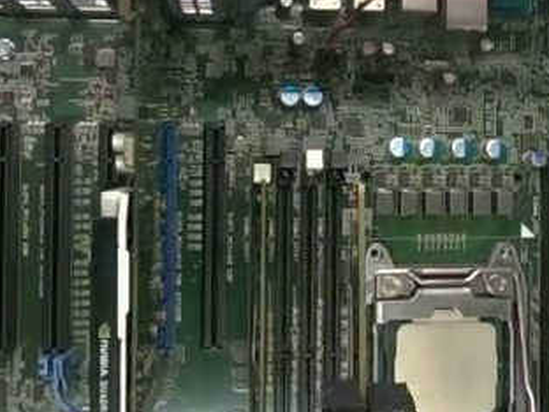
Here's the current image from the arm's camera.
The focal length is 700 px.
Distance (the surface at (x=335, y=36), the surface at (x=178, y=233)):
10 centimeters
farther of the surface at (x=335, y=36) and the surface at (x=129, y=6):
the surface at (x=335, y=36)
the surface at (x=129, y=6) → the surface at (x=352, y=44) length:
11 centimeters
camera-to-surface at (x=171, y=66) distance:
28 centimeters
